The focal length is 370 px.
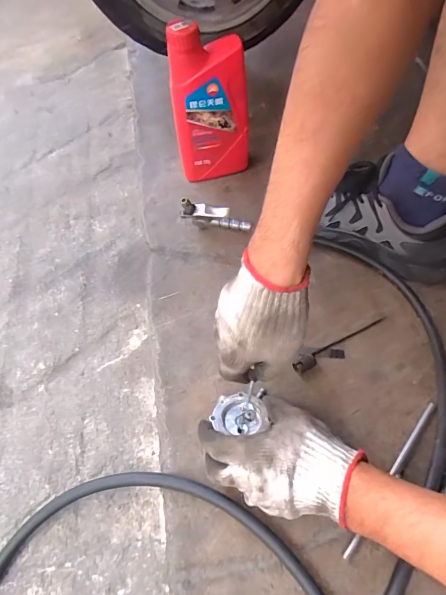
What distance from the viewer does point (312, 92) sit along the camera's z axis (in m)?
0.243

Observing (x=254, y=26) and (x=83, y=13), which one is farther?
(x=83, y=13)

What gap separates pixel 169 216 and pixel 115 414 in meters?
0.315

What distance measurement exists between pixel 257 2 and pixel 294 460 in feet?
2.737

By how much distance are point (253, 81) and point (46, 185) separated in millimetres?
477

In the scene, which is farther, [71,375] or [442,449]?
[71,375]

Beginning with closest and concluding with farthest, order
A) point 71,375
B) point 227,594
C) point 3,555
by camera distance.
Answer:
point 227,594 < point 3,555 < point 71,375

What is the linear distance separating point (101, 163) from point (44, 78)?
442 mm

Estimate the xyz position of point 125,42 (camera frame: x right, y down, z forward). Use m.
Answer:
(-0.257, -0.673, 0.976)

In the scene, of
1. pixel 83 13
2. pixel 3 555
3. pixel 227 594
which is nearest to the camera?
pixel 227 594

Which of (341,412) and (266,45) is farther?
(266,45)

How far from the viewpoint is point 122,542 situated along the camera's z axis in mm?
380

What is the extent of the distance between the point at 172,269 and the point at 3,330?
0.261 meters

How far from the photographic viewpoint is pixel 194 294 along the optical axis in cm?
51.9

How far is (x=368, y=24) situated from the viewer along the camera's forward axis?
0.222m

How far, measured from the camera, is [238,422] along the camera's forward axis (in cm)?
40.4

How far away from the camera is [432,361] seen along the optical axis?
0.466 meters

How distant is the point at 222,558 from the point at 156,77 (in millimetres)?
918

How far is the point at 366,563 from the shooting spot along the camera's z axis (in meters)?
0.363

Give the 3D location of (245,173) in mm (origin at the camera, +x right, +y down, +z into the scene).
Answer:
(41, -221, 656)

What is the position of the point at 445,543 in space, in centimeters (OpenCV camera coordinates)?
(15.3, 16.9, 25.3)

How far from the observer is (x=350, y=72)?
0.232m

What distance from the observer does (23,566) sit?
0.382m
